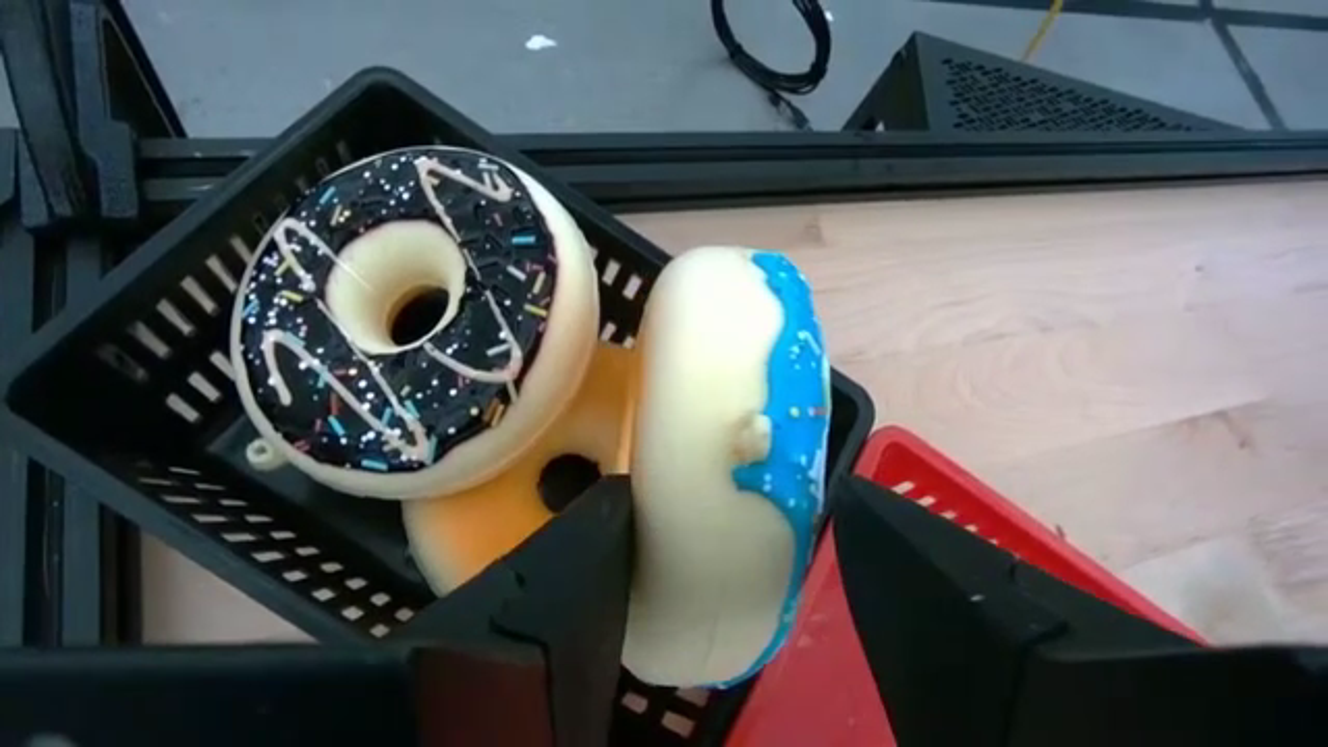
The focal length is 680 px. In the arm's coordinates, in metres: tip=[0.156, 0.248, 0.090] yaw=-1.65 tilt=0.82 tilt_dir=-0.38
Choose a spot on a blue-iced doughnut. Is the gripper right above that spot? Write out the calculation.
Blue-iced doughnut: pixel (727, 467)
Where the gripper would land: (731, 498)
Offset right in the picture ≈ -0.009 m
Offset up in the picture ≈ -0.001 m
Picture right, in the arm's axes = (cos(yaw), sin(yaw)) = (cos(-1.65), sin(-1.65)) = (-0.079, -0.997)
Picture up, in the arm's axes = (-sin(yaw), cos(yaw)) = (0.997, -0.079)
Move = offset right · picture right + offset up · picture up = -0.009 · (-0.079, -0.997) + (-0.001) · (0.997, -0.079) = (0.000, 0.009) m
Target = tip + move = (0.156, 0.248) + (0.000, 0.009) = (0.156, 0.257) m
Distance to move = √(0.000² + 0.009²) = 0.009 m
Lined up (within 0.02 m)? 0.009 < 0.02, so yes
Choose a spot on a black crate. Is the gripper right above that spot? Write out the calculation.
Black crate: pixel (146, 395)
Where the gripper would land: (731, 498)
Offset right in the picture ≈ -0.114 m
Offset up in the picture ≈ 0.032 m
Picture right, in the arm's axes = (cos(yaw), sin(yaw)) = (cos(-1.65), sin(-1.65)) = (-0.079, -0.997)
Picture up, in the arm's axes = (-sin(yaw), cos(yaw)) = (0.997, -0.079)
Move = offset right · picture right + offset up · picture up = -0.114 · (-0.079, -0.997) + 0.032 · (0.997, -0.079) = (0.041, 0.111) m
Target = tip + move = (0.156, 0.248) + (0.041, 0.111) = (0.197, 0.359) m
Distance to move = √(0.041² + 0.111²) = 0.118 m
Lined up (within 0.02 m)? 0.118 ≥ 0.02, so no
